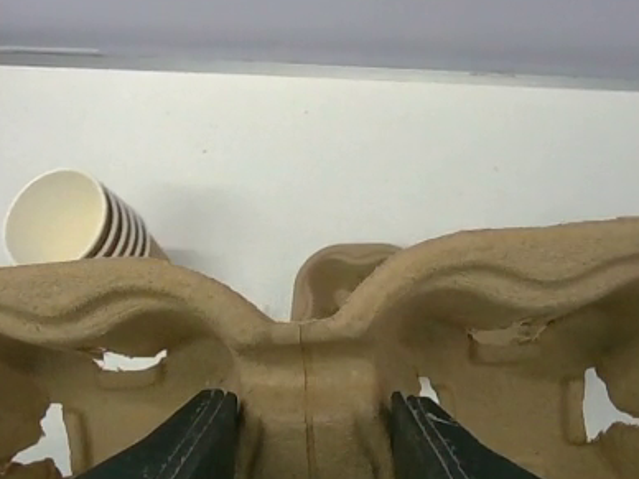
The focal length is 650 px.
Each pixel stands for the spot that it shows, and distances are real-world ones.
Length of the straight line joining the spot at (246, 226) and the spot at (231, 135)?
About 11cm.
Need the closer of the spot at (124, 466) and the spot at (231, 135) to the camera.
The spot at (124, 466).
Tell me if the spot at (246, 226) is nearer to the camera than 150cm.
Yes.
